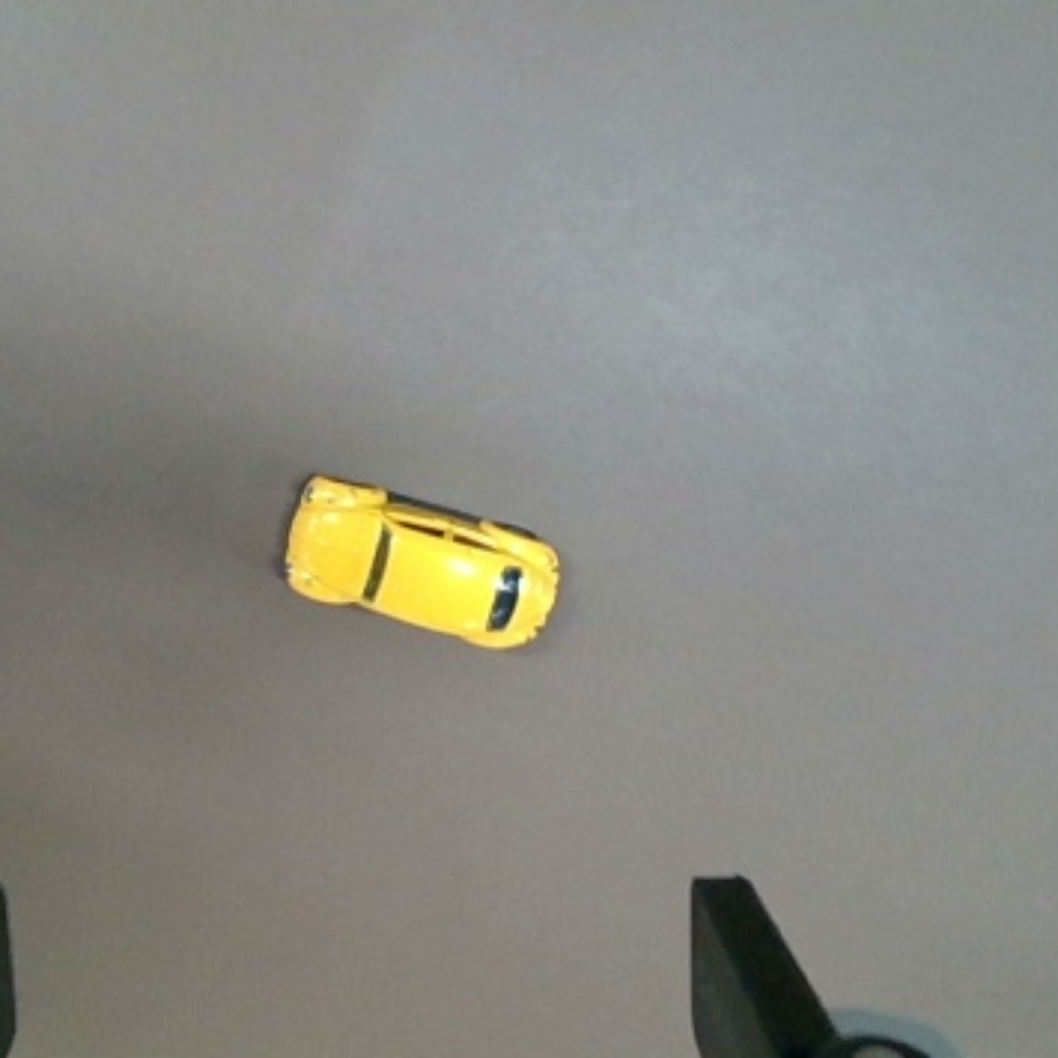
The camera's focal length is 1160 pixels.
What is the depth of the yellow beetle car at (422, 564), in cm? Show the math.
Physical size ≈ 10.1 cm
Endpoints: (290, 528), (552, 600)
Size in the image = √((552 − 290)² + (600 − 528)²) = 272 px
Depth = focal length × physical size / size in the image = 1160 × 10.1 / 272 = 43.1 cm
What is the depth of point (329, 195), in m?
0.44
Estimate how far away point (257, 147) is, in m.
0.44
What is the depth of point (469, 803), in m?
0.48
